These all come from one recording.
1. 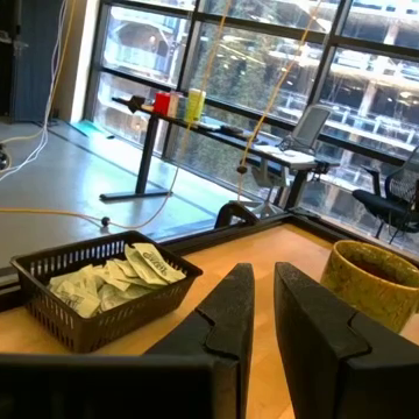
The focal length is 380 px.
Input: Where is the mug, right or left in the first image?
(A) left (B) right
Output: (B) right
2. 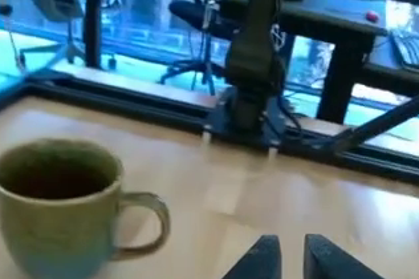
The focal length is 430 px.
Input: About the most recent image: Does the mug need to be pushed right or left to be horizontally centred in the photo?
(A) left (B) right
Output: (B) right
